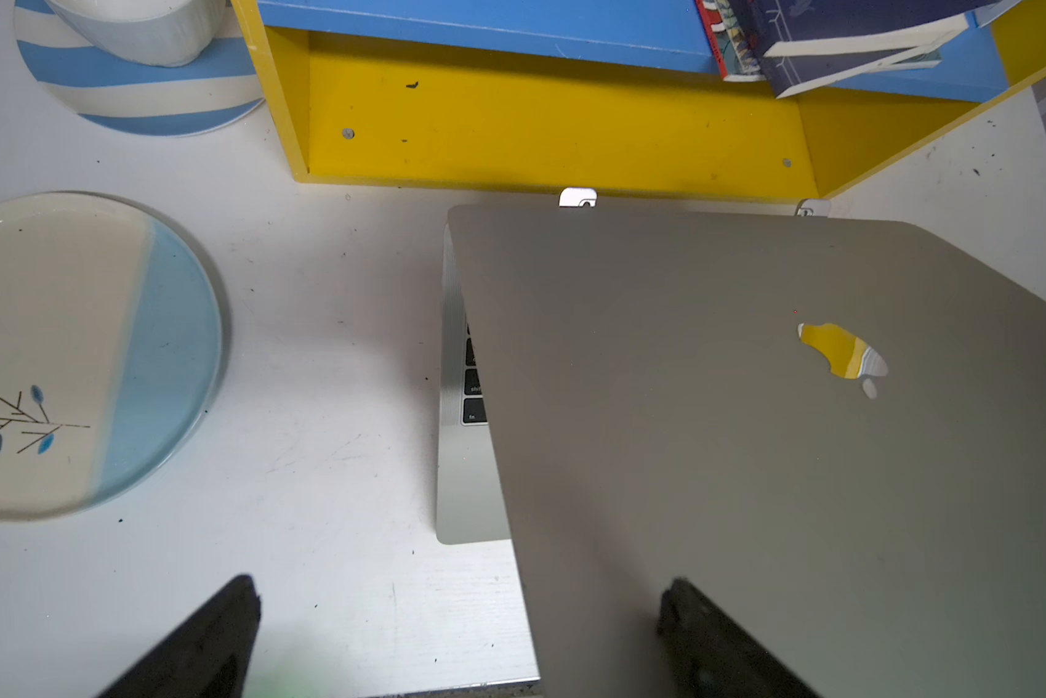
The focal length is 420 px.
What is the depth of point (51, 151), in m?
0.313
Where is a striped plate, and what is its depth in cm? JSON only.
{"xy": [153, 101], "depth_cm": 32.7}
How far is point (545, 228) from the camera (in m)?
0.204
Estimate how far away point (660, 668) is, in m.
0.094
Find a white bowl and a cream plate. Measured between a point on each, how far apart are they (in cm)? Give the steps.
White bowl: at (153, 32), depth ≈ 28.0 cm
Cream plate: at (50, 316), depth ≈ 28.6 cm
Difference across the image ≈ 19.4 cm
Depth difference = 28.6 − 28.0 = 0.6 cm
Distance = √(difference across the image² + depth difference²) = √(19.4² + 0.6²) = 19.4 cm
